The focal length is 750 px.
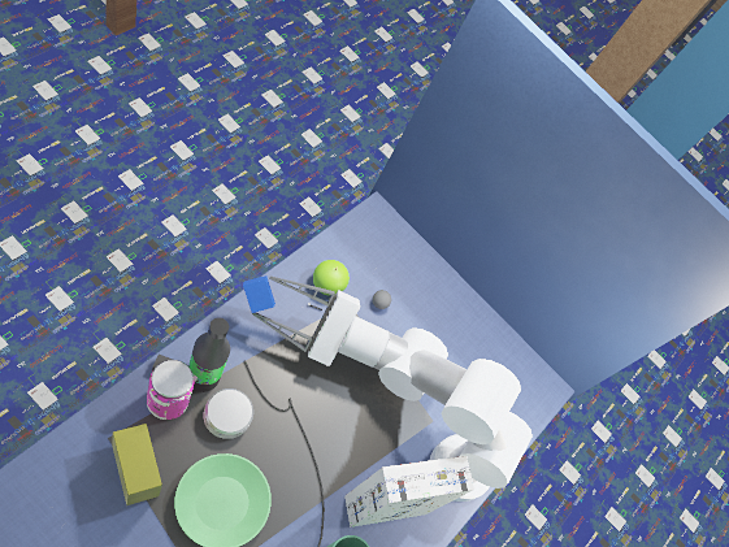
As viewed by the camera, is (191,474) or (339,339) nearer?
(191,474)

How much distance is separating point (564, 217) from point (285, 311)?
0.564 meters

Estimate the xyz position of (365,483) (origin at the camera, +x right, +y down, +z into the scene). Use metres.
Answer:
(0.002, 0.351, 1.246)

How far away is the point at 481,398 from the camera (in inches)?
46.19

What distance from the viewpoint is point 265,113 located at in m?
2.720

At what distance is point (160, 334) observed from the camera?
2233 mm

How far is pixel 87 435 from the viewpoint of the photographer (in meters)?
1.279

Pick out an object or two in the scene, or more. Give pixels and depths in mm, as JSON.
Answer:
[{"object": "plate", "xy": [222, 502], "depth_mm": 1286}, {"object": "block", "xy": [259, 294], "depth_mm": 1368}, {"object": "box", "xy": [137, 464], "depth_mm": 1195}]

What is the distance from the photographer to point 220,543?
4.066 feet

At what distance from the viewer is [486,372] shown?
1205 mm

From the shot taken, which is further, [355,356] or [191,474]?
[355,356]

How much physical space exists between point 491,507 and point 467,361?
91.7 cm

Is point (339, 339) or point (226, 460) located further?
point (339, 339)

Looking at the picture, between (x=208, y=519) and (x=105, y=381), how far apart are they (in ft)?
3.215

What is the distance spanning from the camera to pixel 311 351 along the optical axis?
1393 millimetres

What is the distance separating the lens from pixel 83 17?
267.7 cm

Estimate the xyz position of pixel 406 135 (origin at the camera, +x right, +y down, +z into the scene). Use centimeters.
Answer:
(8.4, -27.6, 152.5)

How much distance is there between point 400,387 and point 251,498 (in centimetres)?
33.5
